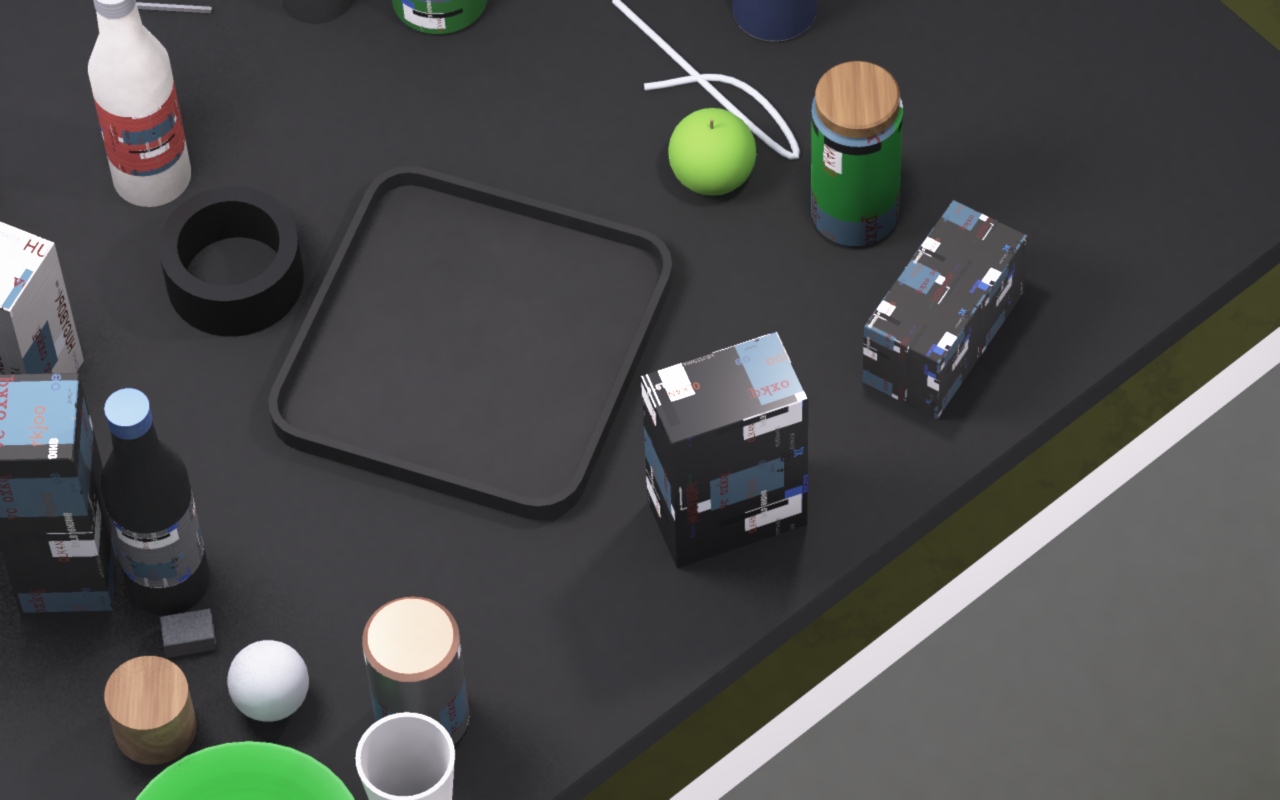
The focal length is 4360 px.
From the camera, how far is the jar at pixel column 856, row 153?
10.3 feet from the camera.

What is the depth value of the bottle at pixel column 151, row 511?
About 9.8 feet from the camera.

Determine the distance from the jar at pixel column 856, row 153 to pixel column 475, row 243.
Roughly 1.0 feet.

Distance, the bottle at pixel column 151, row 511 to the box at pixel column 944, row 309?
Around 1.9 feet, point to point.

What is the depth value of the box at pixel column 944, row 309?
Its depth is about 10.3 feet.

